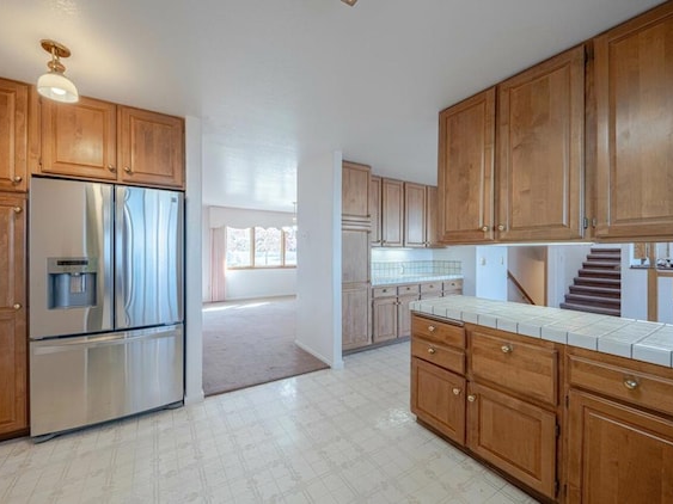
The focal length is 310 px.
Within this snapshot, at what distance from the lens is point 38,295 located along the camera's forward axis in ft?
6.23

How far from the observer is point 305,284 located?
386 centimetres

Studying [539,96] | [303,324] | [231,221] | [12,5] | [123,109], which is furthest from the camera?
[231,221]

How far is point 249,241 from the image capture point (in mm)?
7802

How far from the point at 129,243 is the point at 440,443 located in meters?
2.57

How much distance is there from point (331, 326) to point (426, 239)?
239cm

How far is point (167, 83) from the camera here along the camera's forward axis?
76.1 inches

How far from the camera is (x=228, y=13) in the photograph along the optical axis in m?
1.39

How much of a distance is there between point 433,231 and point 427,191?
0.64 meters

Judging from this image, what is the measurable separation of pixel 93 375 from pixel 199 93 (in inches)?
82.2

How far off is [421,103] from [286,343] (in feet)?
10.7

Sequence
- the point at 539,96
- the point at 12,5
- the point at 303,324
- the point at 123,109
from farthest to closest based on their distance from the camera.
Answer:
1. the point at 303,324
2. the point at 123,109
3. the point at 539,96
4. the point at 12,5

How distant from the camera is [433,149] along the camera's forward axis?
10.9ft

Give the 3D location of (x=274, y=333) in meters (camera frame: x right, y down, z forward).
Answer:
(-0.96, 1.25, 4.60)

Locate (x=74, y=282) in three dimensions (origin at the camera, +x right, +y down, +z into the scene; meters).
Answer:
(-1.81, 0.21, 2.02)

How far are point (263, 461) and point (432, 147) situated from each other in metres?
3.11

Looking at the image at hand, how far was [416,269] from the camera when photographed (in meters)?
5.27

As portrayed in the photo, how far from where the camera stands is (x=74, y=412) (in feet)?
6.53

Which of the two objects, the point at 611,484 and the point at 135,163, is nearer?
the point at 611,484

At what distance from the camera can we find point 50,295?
1.94m

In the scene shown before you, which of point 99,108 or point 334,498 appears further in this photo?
point 99,108

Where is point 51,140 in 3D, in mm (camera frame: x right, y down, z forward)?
(-1938, -759, 1976)
